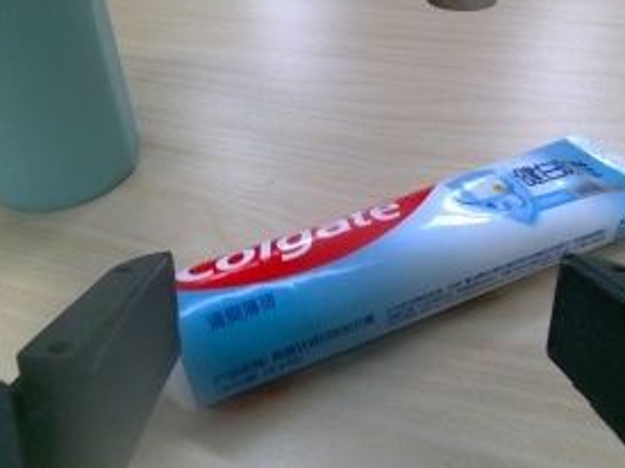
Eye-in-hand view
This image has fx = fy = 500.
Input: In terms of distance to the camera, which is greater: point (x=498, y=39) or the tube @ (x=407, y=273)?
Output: point (x=498, y=39)
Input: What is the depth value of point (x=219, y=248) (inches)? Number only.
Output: 7
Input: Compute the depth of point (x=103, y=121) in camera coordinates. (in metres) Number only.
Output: 0.20
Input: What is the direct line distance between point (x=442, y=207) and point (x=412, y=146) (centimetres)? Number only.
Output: 8
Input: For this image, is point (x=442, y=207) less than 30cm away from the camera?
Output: Yes.
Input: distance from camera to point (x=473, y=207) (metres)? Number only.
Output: 0.16
